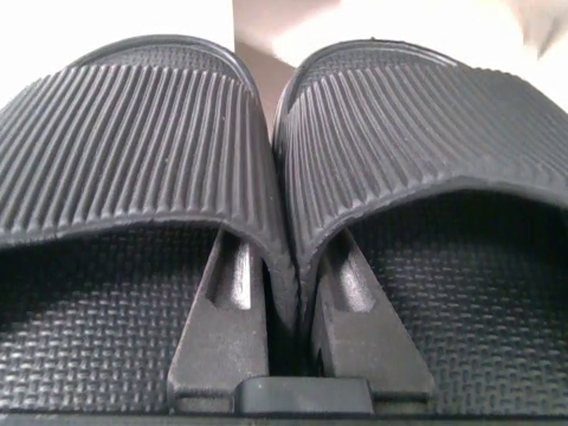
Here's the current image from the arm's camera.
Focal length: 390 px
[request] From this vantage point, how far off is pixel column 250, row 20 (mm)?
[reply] 439 millimetres
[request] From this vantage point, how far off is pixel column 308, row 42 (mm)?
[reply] 439 millimetres
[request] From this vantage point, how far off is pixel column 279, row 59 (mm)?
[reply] 441 millimetres
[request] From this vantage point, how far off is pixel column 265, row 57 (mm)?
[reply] 441 millimetres
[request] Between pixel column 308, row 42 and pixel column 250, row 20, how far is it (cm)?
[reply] 7.1 centimetres
